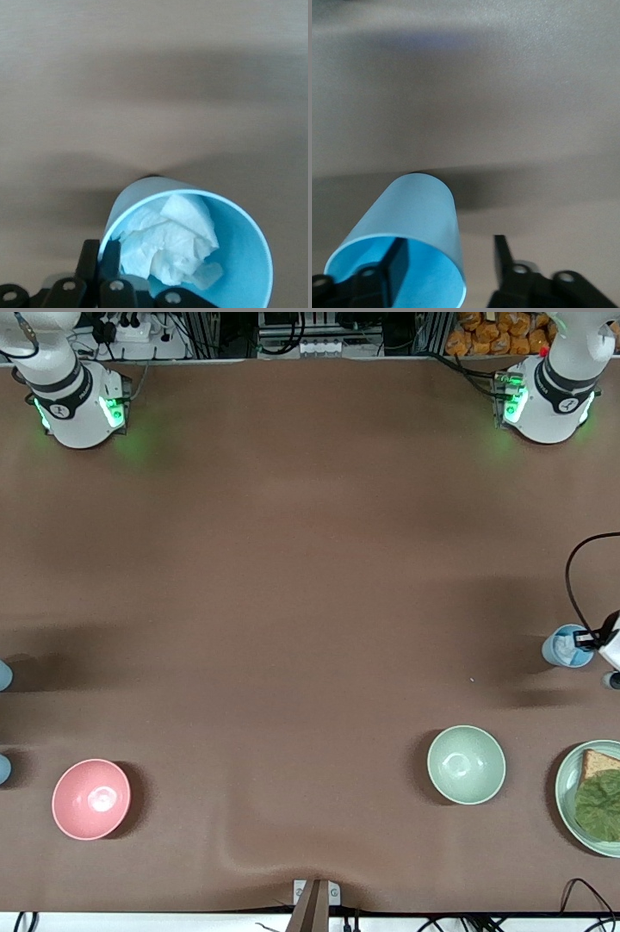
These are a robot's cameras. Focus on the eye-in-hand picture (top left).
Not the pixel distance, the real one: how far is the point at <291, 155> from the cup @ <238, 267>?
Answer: 8.4 cm
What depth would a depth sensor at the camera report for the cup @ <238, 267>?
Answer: 18.2 cm
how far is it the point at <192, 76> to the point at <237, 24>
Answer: 3.8 cm
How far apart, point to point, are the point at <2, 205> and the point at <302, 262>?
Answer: 21.0 cm
